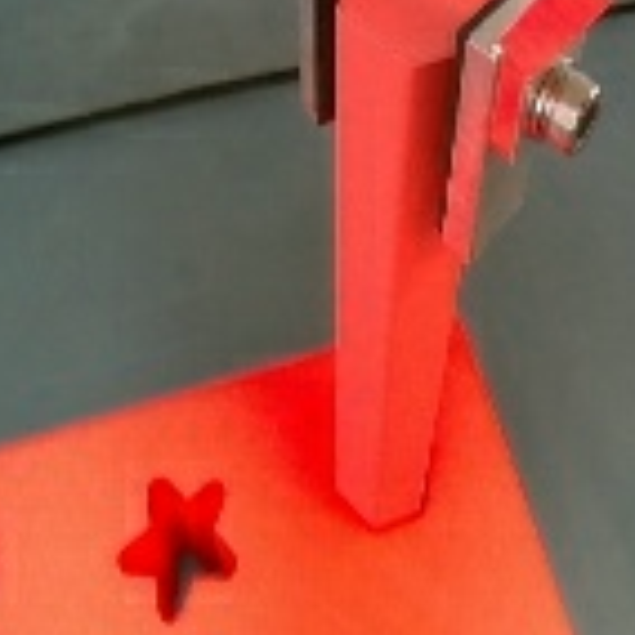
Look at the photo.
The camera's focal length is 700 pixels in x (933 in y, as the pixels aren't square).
As far as I can tell, pixel [476, 382] is 0.255 m from the camera.
The camera sees pixel [574, 409] at a depth of 0.305 m.
In the real scene, pixel [114, 33] and pixel [596, 176] are separated by 0.269 m, point to point.
In terms of distance to the camera, between pixel [547, 619] and pixel [114, 33] the larger belongs to pixel [114, 33].
The camera's distance to pixel [596, 176] comes out to 0.367 m.
The distance from the camera to pixel [315, 194] is 0.368 m.
Relative to the camera, pixel [176, 207] sits at a depth of 0.368 m.
